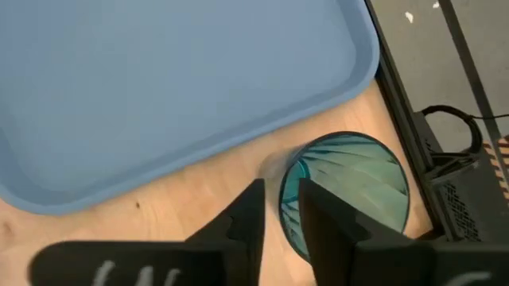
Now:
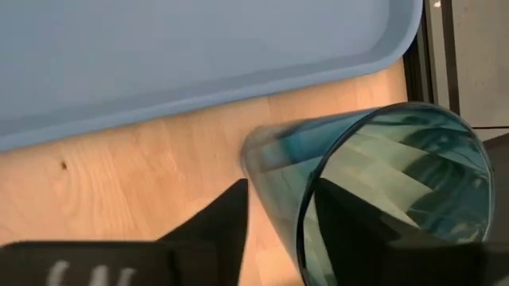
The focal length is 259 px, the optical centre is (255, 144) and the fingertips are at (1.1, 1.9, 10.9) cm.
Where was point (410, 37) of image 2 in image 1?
[375, 65]
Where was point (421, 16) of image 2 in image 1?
[379, 48]
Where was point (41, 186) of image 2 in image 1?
[125, 221]
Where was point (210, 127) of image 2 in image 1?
[233, 163]
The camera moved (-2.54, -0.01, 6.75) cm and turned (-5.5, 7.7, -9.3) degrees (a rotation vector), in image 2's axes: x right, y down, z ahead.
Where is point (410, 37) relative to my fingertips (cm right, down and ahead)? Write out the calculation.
In image 1: (375, 65)
Lens distortion: small
Corrected for the turn = (375, 65) rotated by (5.5, -7.7, 9.3) degrees = (351, 60)
Shift in x = 351 - 410 = -59 px
Pixels from centre = 351 - 255 = 96 px
Depth = (focal length * move right - pixels from centre * move ahead) / shift = (259 * (-2.54) - 96 * 6.75) / (-59) = (-657.86 - 648) / (-59) = -1305.86 / (-59) = 22.1 cm
Right of the camera ~ 13.4 cm
Down from the camera ~ -9.3 cm
Offset = (right, down, depth) - fingertips = (13.4, -9.3, 22.1) - (1.1, 1.9, 10.9) = (12.3, -11.2, 11.2) cm
Between the fingers? no
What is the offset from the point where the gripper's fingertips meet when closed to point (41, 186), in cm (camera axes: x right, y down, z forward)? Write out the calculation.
In image 1: (125, 221)
Lens distortion: small
Corrected for the turn = (125, 221) rotated by (5.5, -7.7, 9.3) degrees = (72, 174)
Shift in x = 72 - 41 = 31 px
Pixels from centre = 72 - 255 = -183 px
Depth = (focal length * move right - pixels from centre * move ahead) / shift = (259 * (-2.54) - (-183) * 6.75) / 31 = (-657.86 - (-1235.25)) / 31 = 577.39 / 31 = 18.6 cm
Right of the camera ~ -15.5 cm
Down from the camera ~ 3.1 cm
Offset = (right, down, depth) - fingertips = (-15.5, 3.1, 18.6) - (1.1, 1.9, 10.9) = (-16.6, 1.2, 7.7) cm
Between the fingers? no
